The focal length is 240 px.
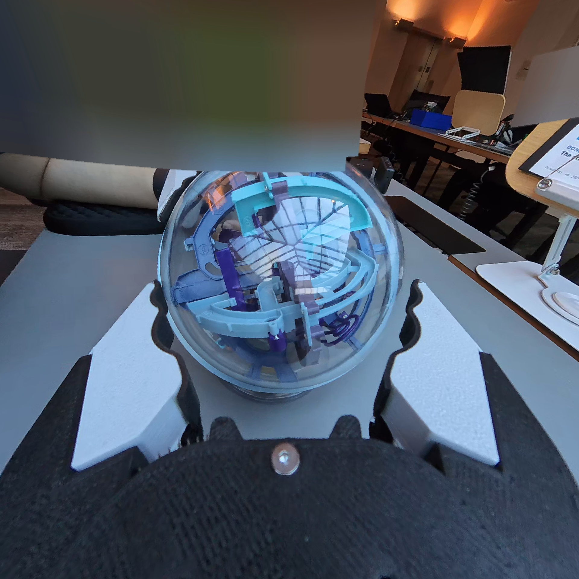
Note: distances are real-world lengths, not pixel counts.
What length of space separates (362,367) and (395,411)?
0.173 m

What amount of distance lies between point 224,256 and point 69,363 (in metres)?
0.181

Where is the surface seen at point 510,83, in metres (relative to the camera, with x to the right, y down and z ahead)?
(3.307, -3.081, 3.626)

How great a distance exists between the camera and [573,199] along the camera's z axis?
0.266 metres

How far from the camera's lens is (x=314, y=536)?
1.60 inches

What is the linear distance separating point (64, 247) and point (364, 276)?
14.15 inches

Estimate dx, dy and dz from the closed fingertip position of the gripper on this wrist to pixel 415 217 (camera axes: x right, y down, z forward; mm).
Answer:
(275, -142, 374)

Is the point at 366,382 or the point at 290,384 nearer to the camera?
the point at 290,384

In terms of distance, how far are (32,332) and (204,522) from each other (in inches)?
10.50

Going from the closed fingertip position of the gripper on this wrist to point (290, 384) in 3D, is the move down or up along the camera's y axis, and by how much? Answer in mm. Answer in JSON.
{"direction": "down", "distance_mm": 63}

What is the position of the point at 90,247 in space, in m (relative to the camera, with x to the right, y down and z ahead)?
(-0.248, -0.053, 0.303)

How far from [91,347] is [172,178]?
15.8cm

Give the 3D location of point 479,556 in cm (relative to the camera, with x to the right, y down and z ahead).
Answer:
(3.0, 4.2, 3.8)

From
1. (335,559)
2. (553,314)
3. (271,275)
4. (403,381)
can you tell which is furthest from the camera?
(553,314)

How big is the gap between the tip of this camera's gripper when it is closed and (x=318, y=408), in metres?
0.120

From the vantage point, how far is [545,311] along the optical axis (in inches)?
13.04

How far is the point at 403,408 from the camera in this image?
0.064 metres

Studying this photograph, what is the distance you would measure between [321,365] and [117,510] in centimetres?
9.6

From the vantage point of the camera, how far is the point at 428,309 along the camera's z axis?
9.9 centimetres

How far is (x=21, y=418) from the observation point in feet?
0.536

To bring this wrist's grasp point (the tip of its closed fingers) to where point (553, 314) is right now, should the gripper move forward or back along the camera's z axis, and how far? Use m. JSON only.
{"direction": "forward", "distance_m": 0.177}

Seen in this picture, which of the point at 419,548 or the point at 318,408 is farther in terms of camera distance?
the point at 318,408

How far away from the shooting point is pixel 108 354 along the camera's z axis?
79 millimetres

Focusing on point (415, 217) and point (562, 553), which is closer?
point (562, 553)

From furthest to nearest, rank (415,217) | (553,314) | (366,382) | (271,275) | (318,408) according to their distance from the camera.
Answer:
(415,217)
(553,314)
(366,382)
(318,408)
(271,275)

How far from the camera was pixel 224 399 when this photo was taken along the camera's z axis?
0.191 meters

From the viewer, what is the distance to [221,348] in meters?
0.126
